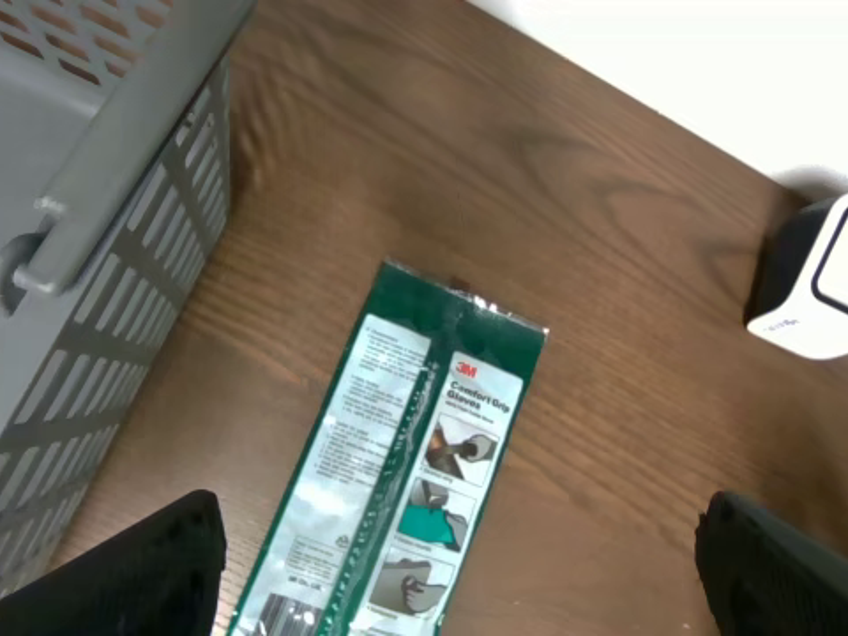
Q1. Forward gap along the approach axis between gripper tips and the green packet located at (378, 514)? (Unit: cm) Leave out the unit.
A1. 22.5

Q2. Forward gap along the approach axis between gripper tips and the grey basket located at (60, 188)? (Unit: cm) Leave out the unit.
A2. 6.6

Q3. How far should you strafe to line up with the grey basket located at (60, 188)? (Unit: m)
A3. left 0.095

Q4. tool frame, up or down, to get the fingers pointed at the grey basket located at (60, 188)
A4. up

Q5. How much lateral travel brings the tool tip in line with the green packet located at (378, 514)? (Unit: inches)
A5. left 2.2

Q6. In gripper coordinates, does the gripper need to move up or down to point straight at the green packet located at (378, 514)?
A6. down

